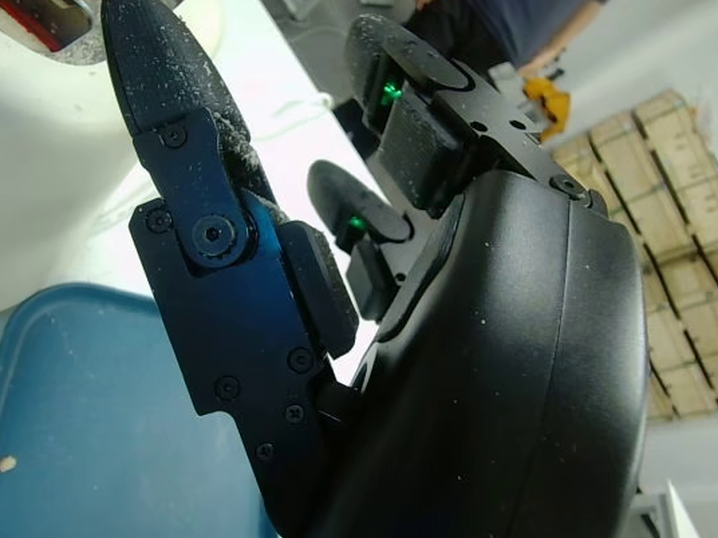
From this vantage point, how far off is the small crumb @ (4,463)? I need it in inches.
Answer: 7.1 in
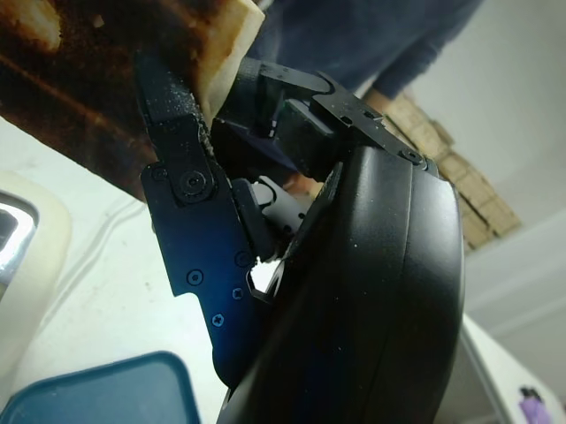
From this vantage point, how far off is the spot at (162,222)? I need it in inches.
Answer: 2.9 in
